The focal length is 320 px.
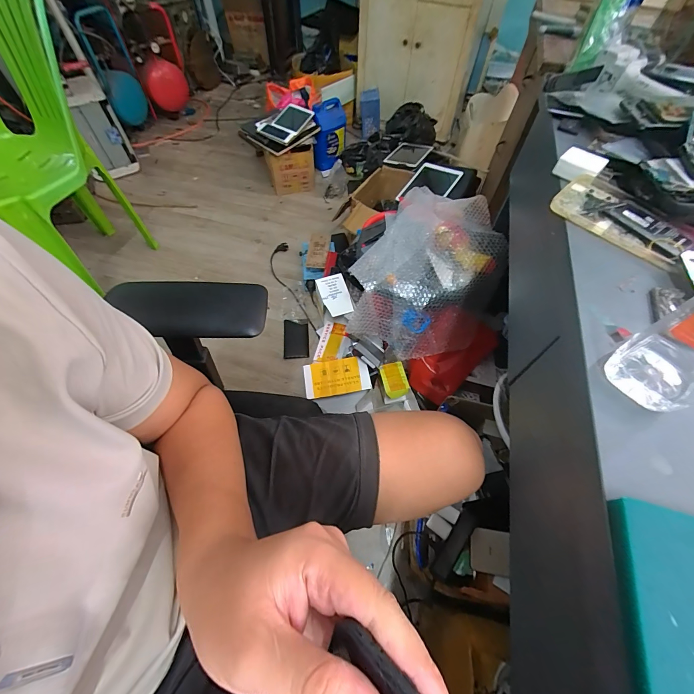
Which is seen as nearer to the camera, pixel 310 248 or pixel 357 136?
pixel 310 248

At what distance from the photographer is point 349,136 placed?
191.9cm

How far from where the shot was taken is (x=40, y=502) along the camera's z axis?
189 mm

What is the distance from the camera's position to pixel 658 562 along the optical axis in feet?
0.639

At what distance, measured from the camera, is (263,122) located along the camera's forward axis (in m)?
1.415

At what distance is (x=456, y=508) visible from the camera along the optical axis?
63.0 centimetres

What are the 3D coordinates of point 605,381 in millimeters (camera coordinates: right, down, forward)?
(226, 30, 278)

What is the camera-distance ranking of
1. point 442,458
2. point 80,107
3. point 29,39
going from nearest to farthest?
1. point 442,458
2. point 29,39
3. point 80,107

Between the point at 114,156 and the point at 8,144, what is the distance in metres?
0.666

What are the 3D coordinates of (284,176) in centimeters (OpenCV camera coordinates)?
(-30.1, -81.4, 152.1)

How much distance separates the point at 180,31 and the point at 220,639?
2.798 metres

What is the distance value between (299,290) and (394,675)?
1200mm

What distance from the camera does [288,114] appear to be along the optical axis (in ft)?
4.836

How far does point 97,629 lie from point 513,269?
71.9 cm

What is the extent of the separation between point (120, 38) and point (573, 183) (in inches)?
96.89

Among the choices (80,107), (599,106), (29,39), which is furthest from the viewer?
(80,107)

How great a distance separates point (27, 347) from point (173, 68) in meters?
2.533

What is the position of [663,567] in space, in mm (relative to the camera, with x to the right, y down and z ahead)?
(192, 134, 193)

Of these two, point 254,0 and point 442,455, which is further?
point 254,0

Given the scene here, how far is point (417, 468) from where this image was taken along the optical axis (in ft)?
1.262

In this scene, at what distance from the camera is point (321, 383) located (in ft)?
3.137

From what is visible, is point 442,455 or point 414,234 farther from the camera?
point 414,234

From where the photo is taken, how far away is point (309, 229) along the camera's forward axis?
4.829ft
